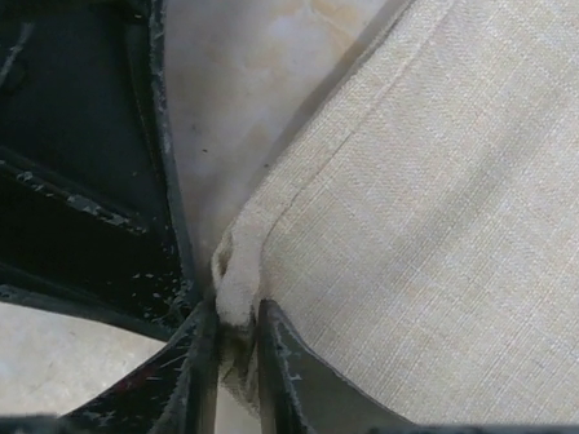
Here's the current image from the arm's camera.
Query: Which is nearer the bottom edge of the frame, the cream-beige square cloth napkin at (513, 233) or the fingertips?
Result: The fingertips are nearer the bottom of the frame than the cream-beige square cloth napkin at (513, 233).
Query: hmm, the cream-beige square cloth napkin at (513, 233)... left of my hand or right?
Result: Aligning the TCP with the cream-beige square cloth napkin at (513, 233) requires a shift to the right.
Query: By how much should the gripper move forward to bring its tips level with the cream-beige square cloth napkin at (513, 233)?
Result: The approach depth from the fingertips to the cream-beige square cloth napkin at (513, 233) is about 24 millimeters.
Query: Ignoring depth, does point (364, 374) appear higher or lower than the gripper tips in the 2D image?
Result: Point (364, 374) is lower in the 2D image.
